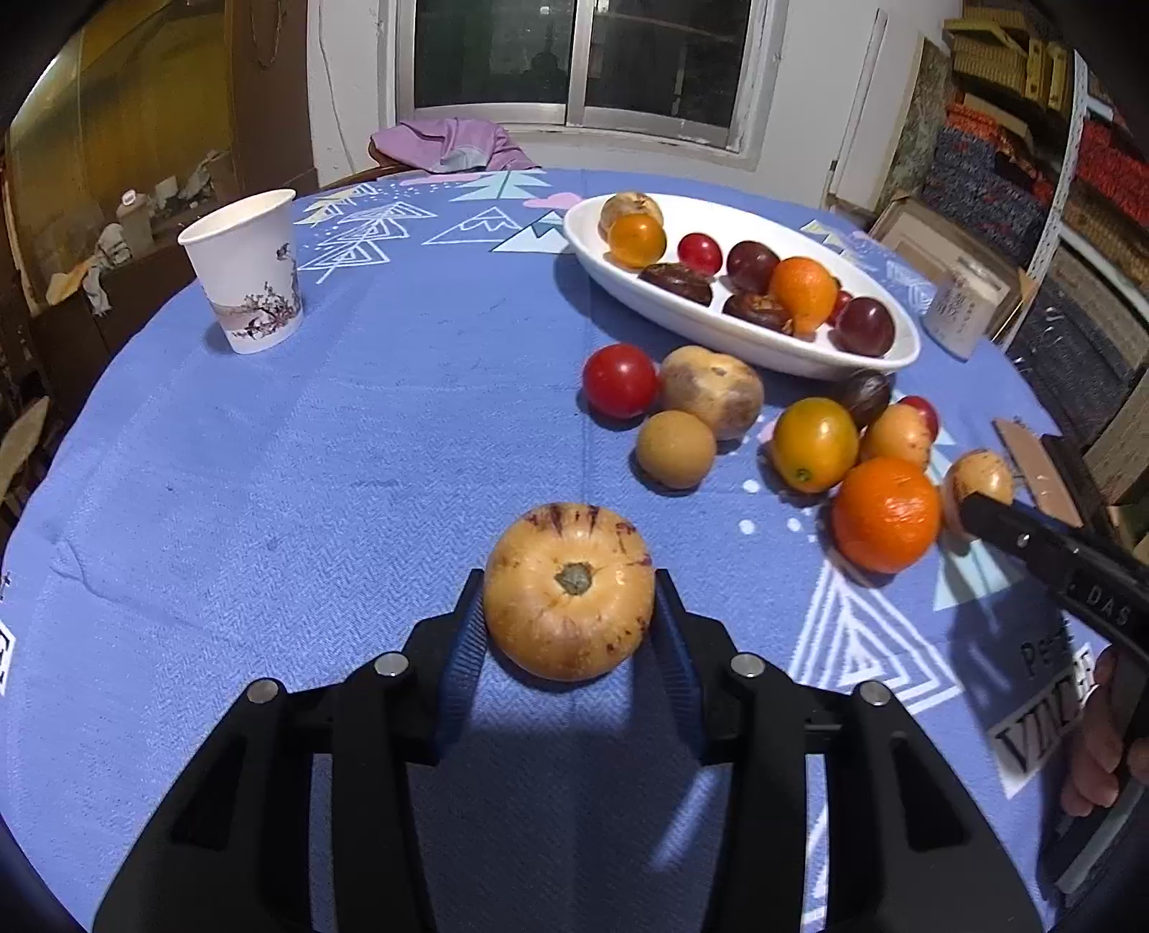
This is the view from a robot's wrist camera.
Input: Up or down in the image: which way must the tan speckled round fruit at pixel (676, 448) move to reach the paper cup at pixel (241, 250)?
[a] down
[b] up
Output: [b] up
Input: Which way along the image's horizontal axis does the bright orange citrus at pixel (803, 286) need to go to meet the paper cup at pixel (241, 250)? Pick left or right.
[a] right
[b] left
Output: [b] left
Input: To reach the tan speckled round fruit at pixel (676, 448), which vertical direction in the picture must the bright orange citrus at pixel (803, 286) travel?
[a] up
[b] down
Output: [b] down
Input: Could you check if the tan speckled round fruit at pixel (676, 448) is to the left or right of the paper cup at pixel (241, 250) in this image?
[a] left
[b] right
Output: [b] right
